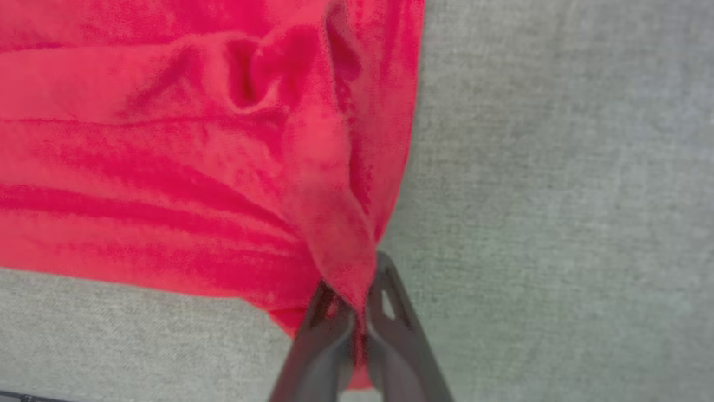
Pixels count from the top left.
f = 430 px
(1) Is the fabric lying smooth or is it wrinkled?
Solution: The fabric is wrinkled, with several folds and creases.
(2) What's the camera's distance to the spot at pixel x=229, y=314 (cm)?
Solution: 12.5 cm
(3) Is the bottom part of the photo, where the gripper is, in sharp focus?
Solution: No, the gripper at the bottom looks blurry.
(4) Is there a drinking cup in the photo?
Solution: No, there is no drinking cup in view.
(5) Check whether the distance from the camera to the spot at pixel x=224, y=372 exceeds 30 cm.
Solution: Nope
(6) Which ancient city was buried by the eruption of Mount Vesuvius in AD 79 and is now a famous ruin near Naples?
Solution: Pompeii
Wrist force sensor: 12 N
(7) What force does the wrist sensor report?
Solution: 12 N
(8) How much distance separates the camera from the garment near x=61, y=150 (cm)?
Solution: 11.4 cm
